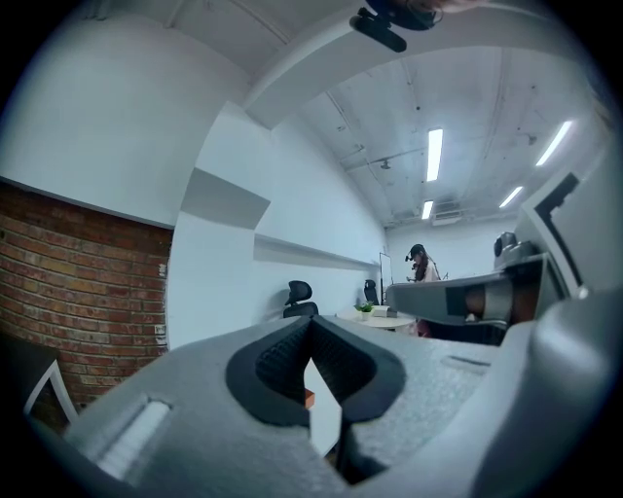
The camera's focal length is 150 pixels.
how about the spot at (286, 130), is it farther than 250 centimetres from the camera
nope

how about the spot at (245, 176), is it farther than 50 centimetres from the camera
yep

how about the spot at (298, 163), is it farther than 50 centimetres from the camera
yep

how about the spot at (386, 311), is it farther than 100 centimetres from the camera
yep

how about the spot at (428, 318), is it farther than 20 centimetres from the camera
nope

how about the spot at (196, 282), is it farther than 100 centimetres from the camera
nope

